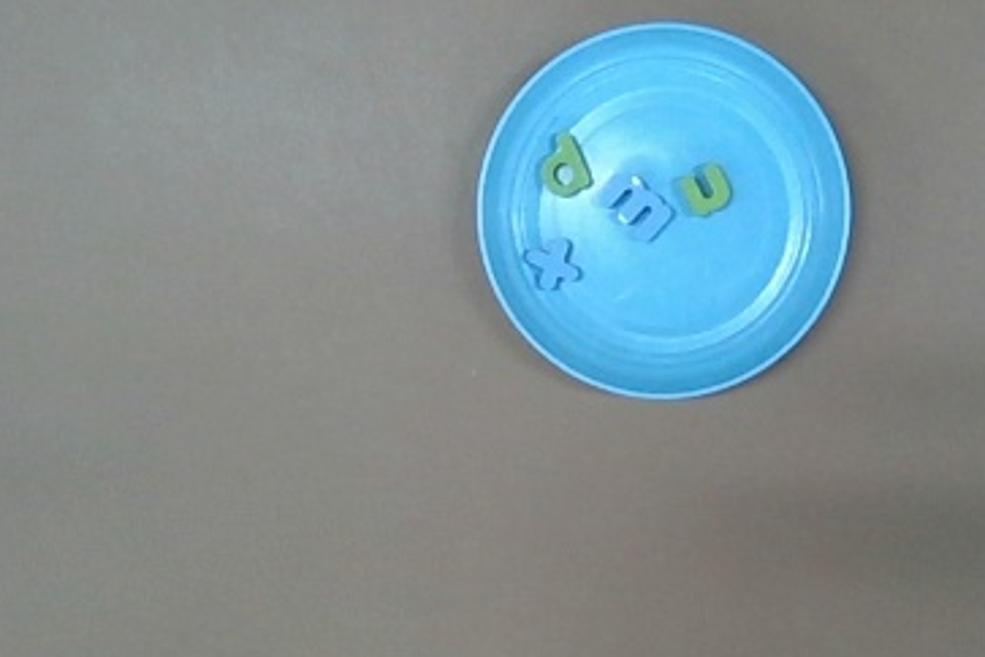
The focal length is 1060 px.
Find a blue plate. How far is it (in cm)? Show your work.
Pixel: (663, 177)
Edge pixels: (664, 25), (664, 397)
Apparent size = 397 - 25 = 372 px
Real size: about 19.9 cm
Depth = focal length * real size / apparent size = 1060 * 19.9 / 372 = 56.7 cm
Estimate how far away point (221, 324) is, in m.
0.603
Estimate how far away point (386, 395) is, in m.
0.605
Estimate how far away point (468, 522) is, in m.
0.612
